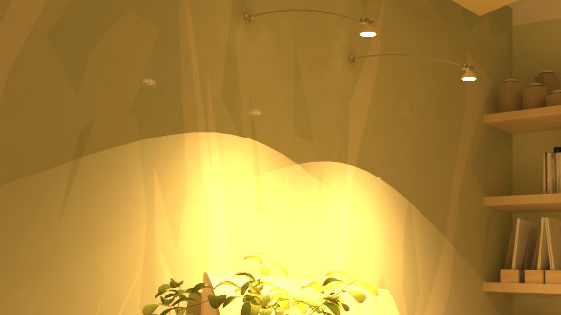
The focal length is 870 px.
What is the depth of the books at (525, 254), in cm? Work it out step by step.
Edges: (527, 220), (520, 282)
Physical span ≈ 29.1 cm
Span in the image = √((527 − 520)² + (282 − 220)²) = 62 px
Distance from the camera = focal length × physical span ÷ span in the image = 870 × 29.1 ÷ 62 = 408.3 cm
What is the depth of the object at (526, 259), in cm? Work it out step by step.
Edges: (531, 226), (513, 283)
Physical span ≈ 27.9 cm
Span in the image = √((531 − 513)² + (283 − 226)²) = 60 px
Distance from the camera = focal length × physical span ÷ span in the image = 870 × 27.9 ÷ 60 = 404.6 cm
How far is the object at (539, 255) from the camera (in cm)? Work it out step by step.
Edges: (543, 223), (528, 283)
Physical span ≈ 28.4 cm
Span in the image = √((543 − 528)² + (283 − 223)²) = 62 px
Distance from the camera = focal length × physical span ÷ span in the image = 870 × 28.4 ÷ 62 = 398.5 cm
